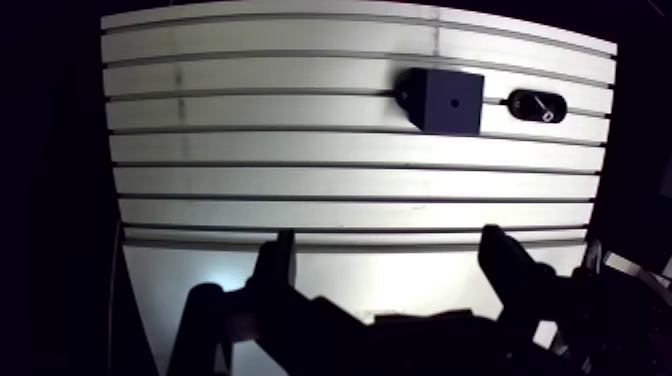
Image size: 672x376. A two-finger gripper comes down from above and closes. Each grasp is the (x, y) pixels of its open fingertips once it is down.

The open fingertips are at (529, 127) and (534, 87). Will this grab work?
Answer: Yes

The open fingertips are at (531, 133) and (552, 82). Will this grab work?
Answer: Yes

